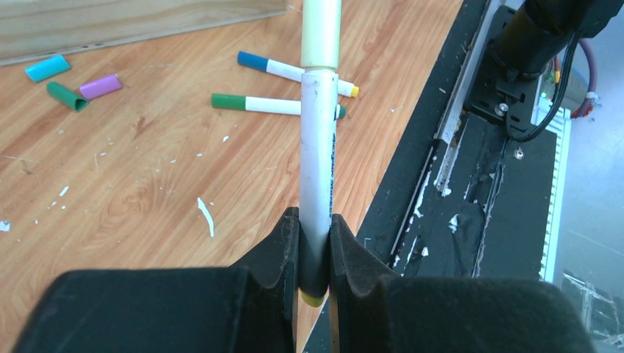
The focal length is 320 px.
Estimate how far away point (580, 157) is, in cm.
32.8
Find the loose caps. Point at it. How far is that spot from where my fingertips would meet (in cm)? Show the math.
Where the fingertips would meet: at (316, 219), depth ≈ 14.9 cm
Loose caps: at (101, 86), depth ≈ 26.8 cm
Ahead = object depth - fingertip depth = 26.8 - 14.9 = 11.9 cm
Right of the fingertips ≈ -18.4 cm
Down from the fingertips ≈ -9.8 cm
Straight-line distance = √(ahead² + right² + down²) = √(11.9² + (-18.4)² + (-9.8)²) = 24.0 cm
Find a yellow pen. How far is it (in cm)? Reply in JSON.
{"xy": [318, 132], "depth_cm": 10.5}
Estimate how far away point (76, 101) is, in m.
0.266
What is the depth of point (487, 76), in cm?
35.0
